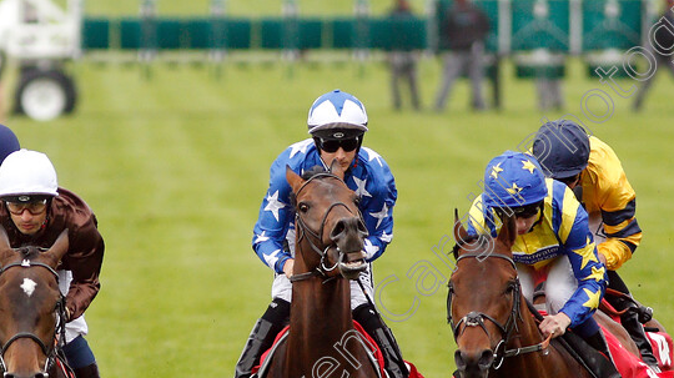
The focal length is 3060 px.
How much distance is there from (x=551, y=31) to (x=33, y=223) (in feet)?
135

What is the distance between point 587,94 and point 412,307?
76.2ft

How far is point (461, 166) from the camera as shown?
36384mm

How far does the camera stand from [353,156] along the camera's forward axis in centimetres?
1277

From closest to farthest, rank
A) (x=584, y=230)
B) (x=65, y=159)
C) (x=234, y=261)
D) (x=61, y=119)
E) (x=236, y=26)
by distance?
(x=584, y=230) < (x=234, y=261) < (x=65, y=159) < (x=61, y=119) < (x=236, y=26)

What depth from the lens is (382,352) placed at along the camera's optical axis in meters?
12.9

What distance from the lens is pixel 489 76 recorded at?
50.4 metres

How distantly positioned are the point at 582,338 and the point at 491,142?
27.3m

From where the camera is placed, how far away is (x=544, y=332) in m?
11.8

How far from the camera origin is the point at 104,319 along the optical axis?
22791mm

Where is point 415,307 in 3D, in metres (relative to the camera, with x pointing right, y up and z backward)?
(0.60, -0.92, -23.69)

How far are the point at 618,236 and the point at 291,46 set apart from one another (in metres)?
38.2

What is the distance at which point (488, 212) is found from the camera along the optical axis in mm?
11851

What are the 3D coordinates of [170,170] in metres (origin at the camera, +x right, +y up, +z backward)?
(-2.01, 0.23, -36.95)

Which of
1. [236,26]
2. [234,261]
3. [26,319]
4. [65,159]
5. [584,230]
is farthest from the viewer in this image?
[236,26]

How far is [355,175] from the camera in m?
13.0

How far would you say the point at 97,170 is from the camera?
3596 cm

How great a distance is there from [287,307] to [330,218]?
162cm

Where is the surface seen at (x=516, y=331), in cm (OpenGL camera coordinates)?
(66, -52, -1127)

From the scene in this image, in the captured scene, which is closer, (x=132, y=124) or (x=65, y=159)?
(x=65, y=159)

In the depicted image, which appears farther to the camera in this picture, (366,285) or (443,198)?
(443,198)

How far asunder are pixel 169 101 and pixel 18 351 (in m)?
42.2

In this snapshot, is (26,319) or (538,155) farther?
(538,155)
